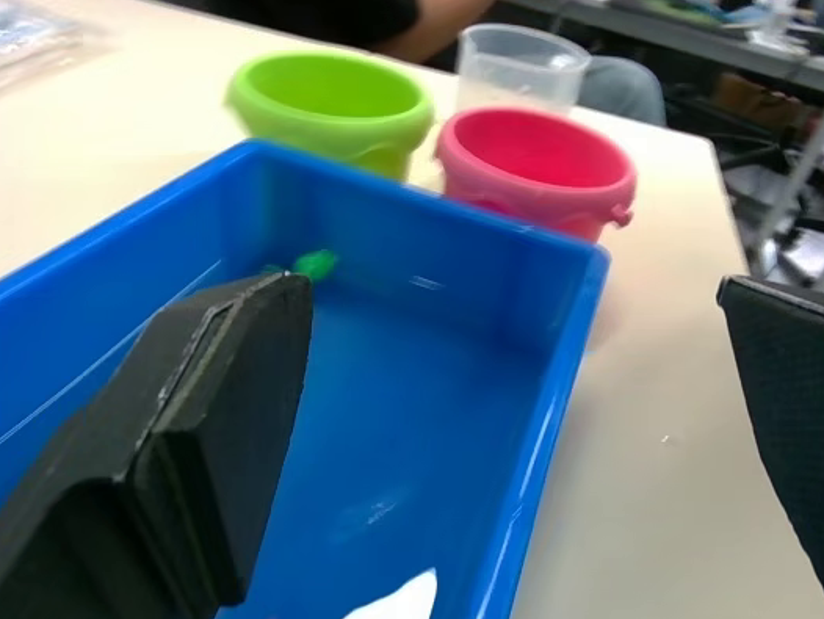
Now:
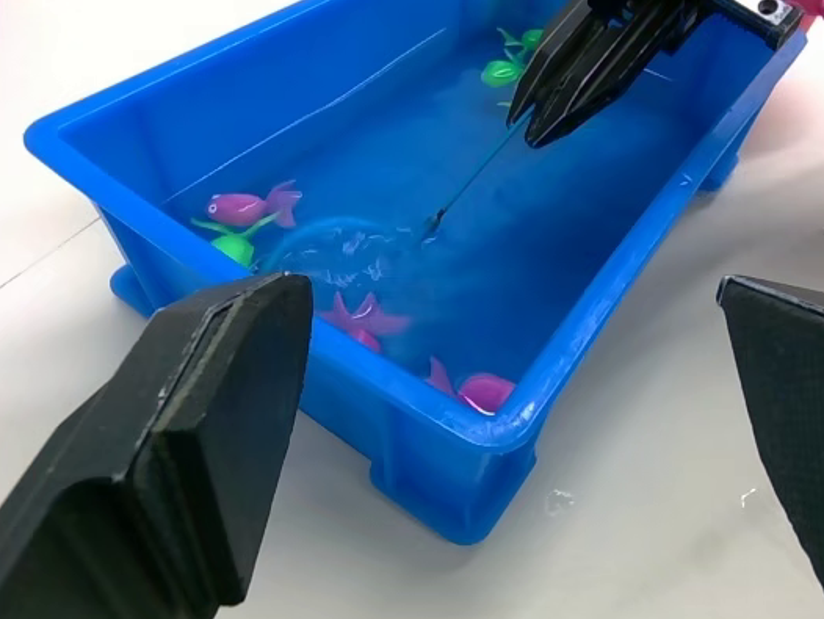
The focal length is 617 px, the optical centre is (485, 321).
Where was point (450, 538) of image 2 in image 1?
out of view
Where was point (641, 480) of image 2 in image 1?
out of view
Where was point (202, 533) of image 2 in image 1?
on the gripper
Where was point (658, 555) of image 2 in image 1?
out of view
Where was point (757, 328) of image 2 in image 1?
on the gripper
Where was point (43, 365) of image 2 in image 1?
out of view
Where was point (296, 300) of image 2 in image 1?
on the gripper
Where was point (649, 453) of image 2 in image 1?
out of view
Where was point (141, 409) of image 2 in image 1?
on the gripper
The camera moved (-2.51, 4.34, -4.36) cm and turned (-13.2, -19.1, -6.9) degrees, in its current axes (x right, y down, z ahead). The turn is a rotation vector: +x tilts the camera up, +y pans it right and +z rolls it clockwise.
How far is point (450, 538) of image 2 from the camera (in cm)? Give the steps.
Same point in image 1: out of view, so can't triangulate
Estimated depth ≈ 20.2 cm
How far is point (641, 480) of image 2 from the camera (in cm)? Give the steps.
Same point in image 1: out of view, so can't triangulate
Estimated depth ≈ 22.6 cm
